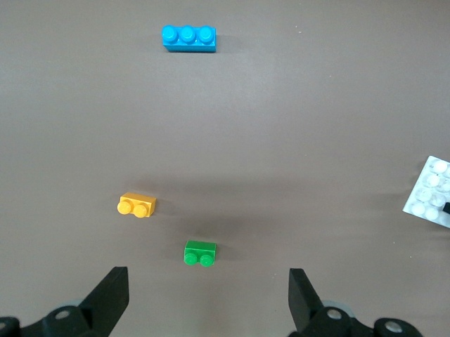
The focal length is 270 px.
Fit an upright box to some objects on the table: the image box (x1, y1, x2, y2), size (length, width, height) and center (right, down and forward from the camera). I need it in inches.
1. blue toy brick: [162, 25, 216, 53]; [3.6, 1.4, 2.3]; [-2.4, -9.1, 19.4] in
2. yellow toy brick: [117, 192, 156, 218]; [2.5, 1.2, 2.2]; [-6.9, 2.9, 21.6] in
3. green toy brick: [184, 241, 217, 267]; [2.4, 1.1, 2.3]; [-2.0, 6.9, 22.2] in

